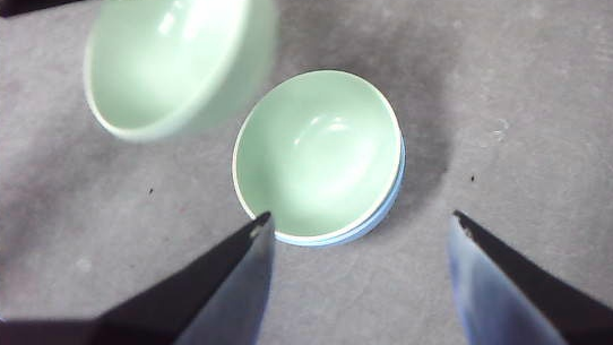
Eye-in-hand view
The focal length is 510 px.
Should you shift left or right to be lined up with the green bowl at <179, 54>?

left

Measured only along the gripper's pointing direction, how far away from the fingertips is the green bowl at <179, 54>? Report lengths in centimeters. Leave out the unit.

29.0

